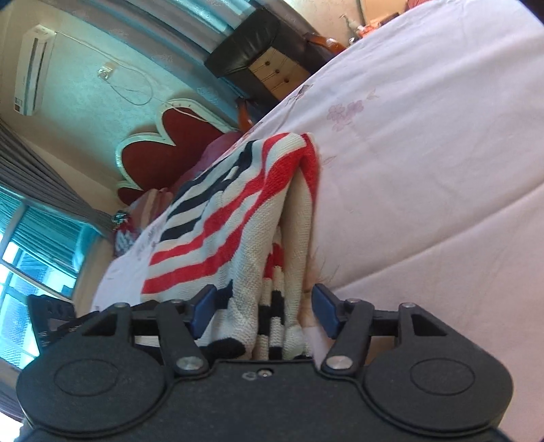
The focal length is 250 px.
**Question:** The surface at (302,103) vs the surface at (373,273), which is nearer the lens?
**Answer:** surface at (373,273)

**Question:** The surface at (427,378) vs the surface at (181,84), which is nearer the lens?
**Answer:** surface at (427,378)

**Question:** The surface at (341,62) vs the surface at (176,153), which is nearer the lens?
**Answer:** surface at (341,62)

